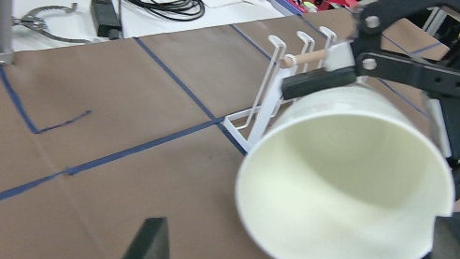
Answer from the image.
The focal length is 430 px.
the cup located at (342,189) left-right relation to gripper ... right
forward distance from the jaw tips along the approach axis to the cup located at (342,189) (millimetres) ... 71
